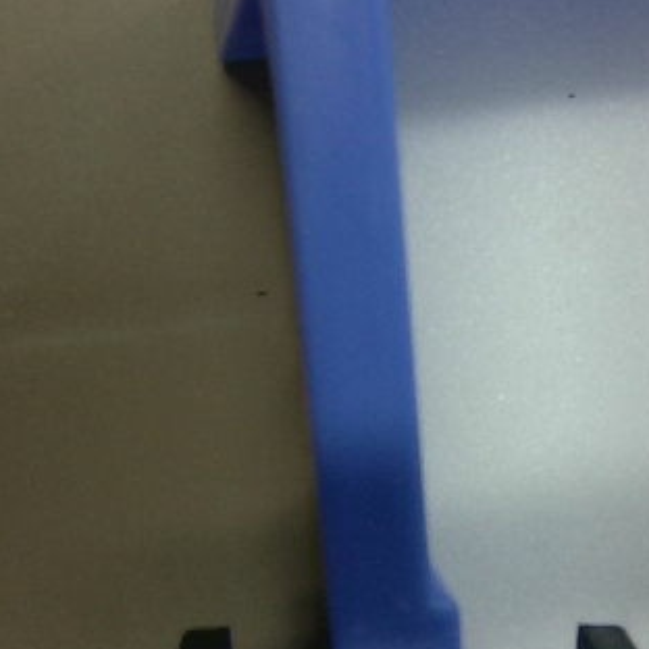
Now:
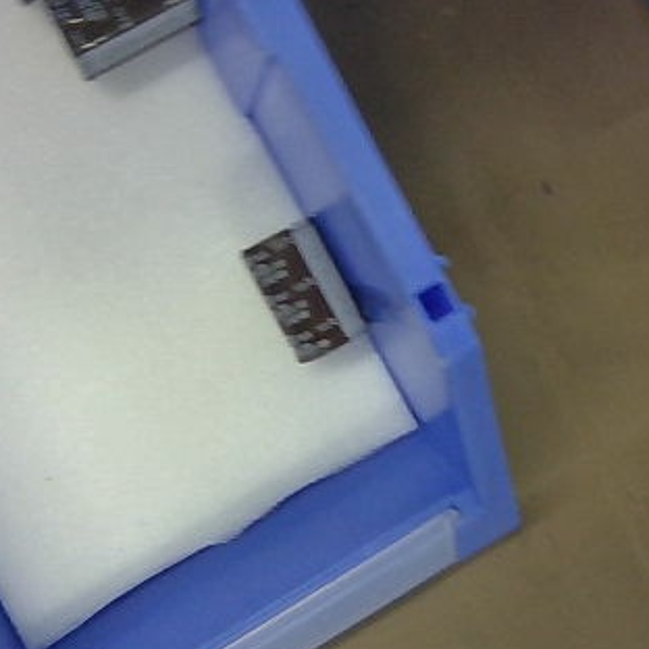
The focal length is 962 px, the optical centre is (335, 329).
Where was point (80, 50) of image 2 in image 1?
out of view
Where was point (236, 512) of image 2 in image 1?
out of view
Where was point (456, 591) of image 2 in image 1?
out of view
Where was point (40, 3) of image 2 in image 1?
out of view
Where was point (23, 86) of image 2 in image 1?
out of view
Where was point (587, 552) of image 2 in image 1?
out of view
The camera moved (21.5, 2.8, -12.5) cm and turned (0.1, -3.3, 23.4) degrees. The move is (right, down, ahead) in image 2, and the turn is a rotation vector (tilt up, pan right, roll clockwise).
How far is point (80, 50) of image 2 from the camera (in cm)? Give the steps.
Same point in image 1: out of view, so can't triangulate
Estimated depth ≈ 32.9 cm
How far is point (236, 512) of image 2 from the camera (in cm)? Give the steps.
Same point in image 1: out of view, so can't triangulate
Estimated depth ≈ 37.5 cm
